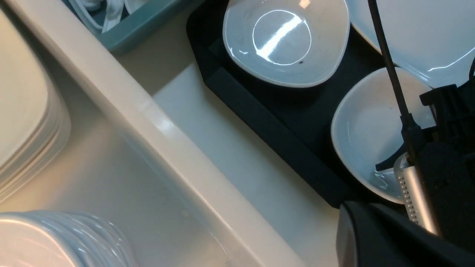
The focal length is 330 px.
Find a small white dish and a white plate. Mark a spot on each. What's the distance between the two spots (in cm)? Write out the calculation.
Small white dish: at (286, 34), depth ≈ 36.4 cm
White plate: at (428, 25), depth ≈ 38.2 cm
Gap across the image ≈ 16.4 cm
Depth gap = 38.2 - 36.4 = 1.8 cm
Total distance = √(gap across the image² + depth gap²) = √(16.4² + 1.8²) = 16.5 cm
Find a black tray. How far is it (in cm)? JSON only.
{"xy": [286, 113], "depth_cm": 35.1}
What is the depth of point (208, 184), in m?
0.193
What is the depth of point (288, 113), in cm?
35.1
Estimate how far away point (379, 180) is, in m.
0.337
